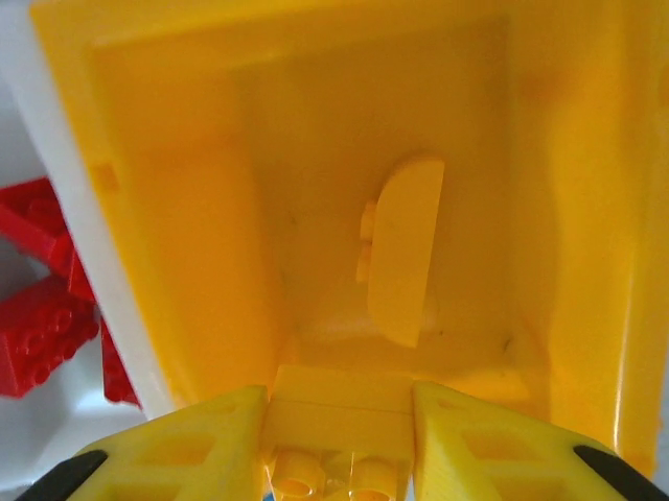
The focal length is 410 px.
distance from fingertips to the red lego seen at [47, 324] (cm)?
14.3 cm
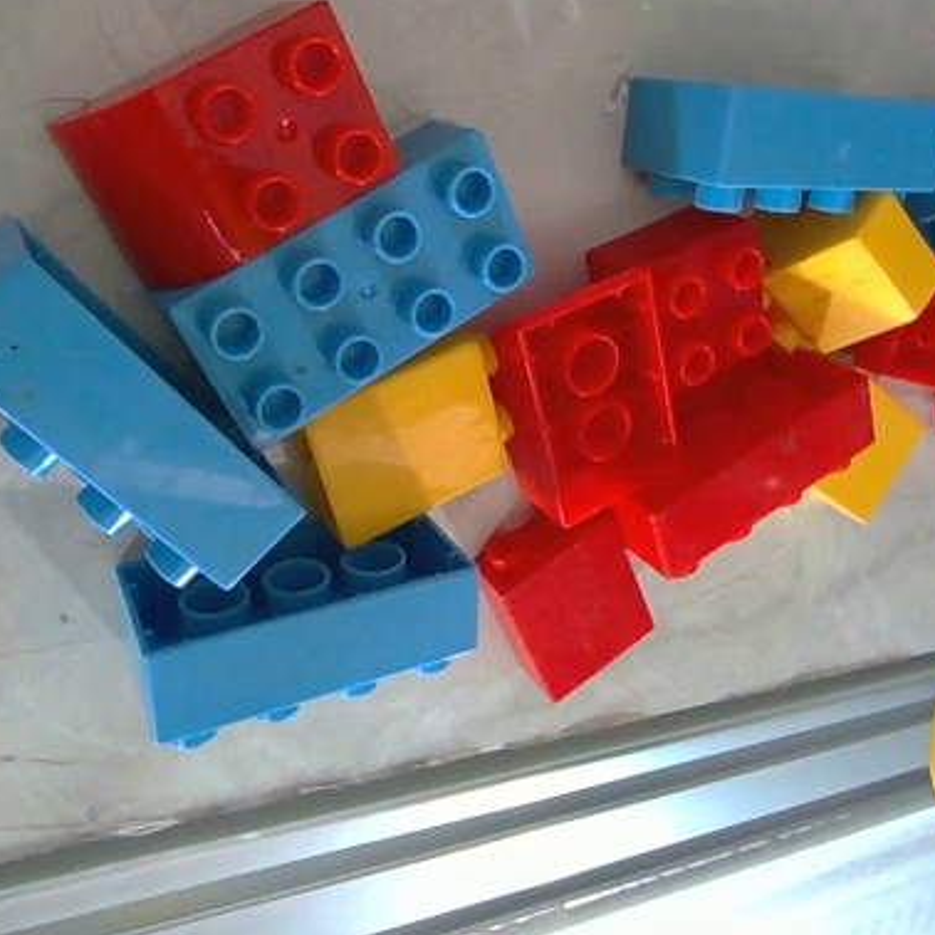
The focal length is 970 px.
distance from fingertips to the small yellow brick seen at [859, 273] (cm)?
16.1 cm
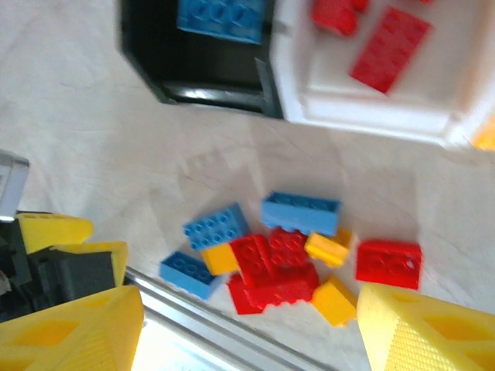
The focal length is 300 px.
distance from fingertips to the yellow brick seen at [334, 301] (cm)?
20.9 cm
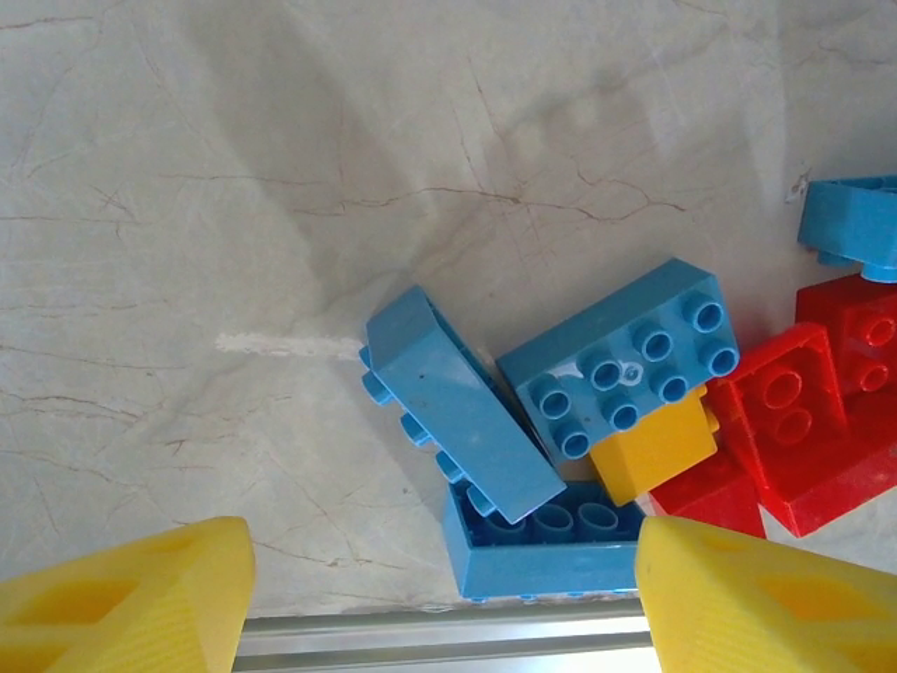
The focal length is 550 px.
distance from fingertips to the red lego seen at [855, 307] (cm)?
14.8 cm
